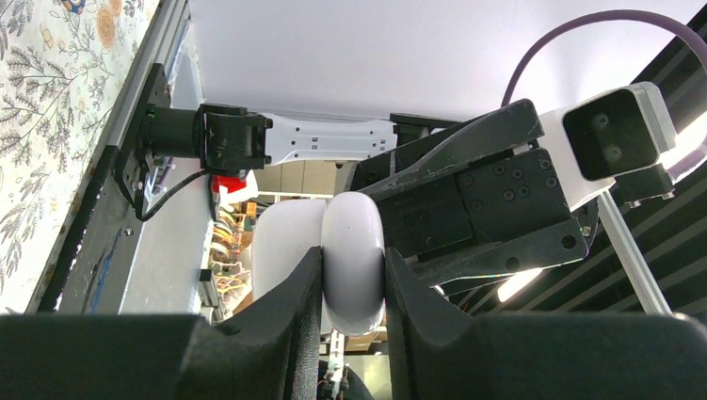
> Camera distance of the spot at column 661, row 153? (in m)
0.194
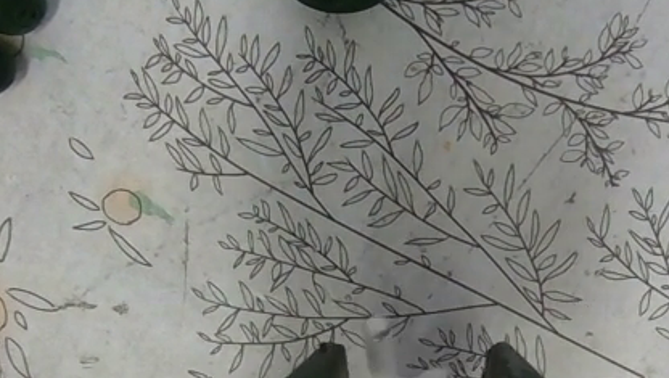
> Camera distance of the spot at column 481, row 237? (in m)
0.152
